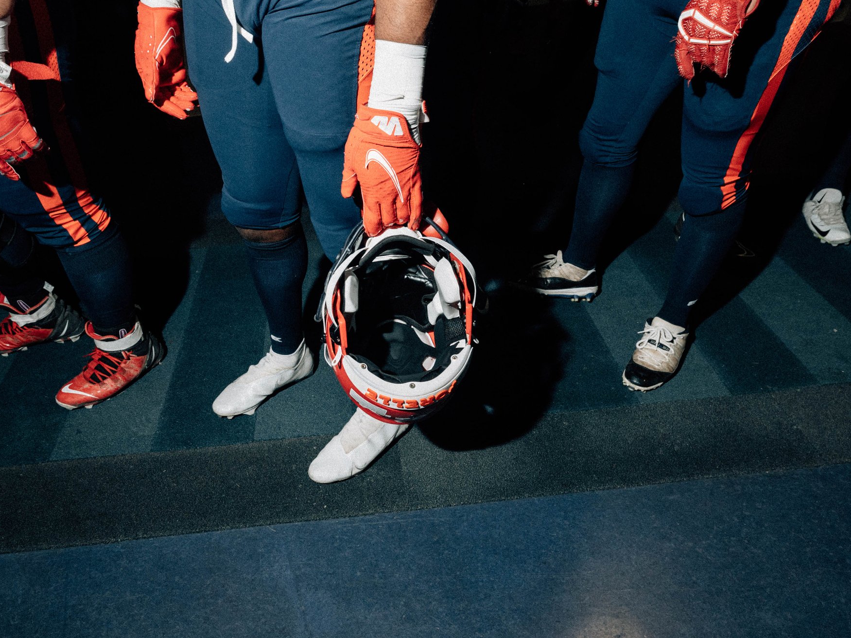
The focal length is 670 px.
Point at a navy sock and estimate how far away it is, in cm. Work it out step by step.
Position in the image: (699, 259)
Edges: (667, 320), (740, 198)
Span in the image = sqrt((740 - 667)^2 + (320 - 198)^2) = 142 px
True span: about 24.8 cm
Depth = focal length * true span / span in the image = 670 * 24.8 / 142 = 117.0 cm
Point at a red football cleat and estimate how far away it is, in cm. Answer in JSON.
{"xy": [30, 326], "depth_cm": 141.0}
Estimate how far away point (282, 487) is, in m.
1.130
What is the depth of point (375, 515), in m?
1.084
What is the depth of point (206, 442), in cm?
121.5
